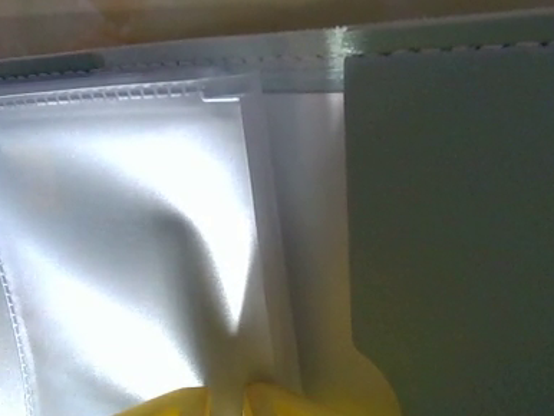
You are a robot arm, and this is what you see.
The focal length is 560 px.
<question>Camera-to-point 241,227 range, in m? Format: JSON</question>
<answer>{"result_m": 0.079}</answer>
<question>Need depth of point 292,201 from the camera. Report lengths in m. Format: JSON</question>
<answer>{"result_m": 0.077}</answer>
<question>Along the viewing direction, how far away is the grey-blue panel located at 503,248, in m? Format: JSON</question>
<answer>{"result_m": 0.064}</answer>
<question>Distance, point 292,201 to the grey-blue panel located at 503,248, in m? Format: JSON</question>
<answer>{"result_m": 0.026}</answer>
